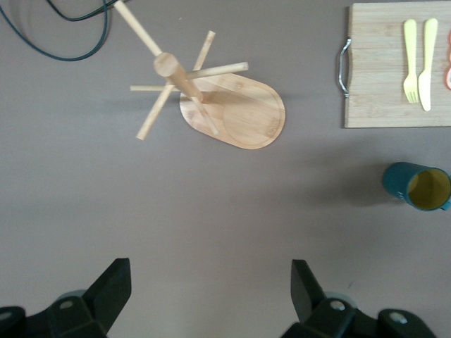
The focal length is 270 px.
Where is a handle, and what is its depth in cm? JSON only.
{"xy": [431, 24], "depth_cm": 52.4}
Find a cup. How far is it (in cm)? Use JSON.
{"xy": [421, 186], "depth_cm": 56.5}
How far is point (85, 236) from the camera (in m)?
0.61
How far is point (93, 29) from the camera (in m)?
0.55
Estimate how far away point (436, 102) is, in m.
0.55
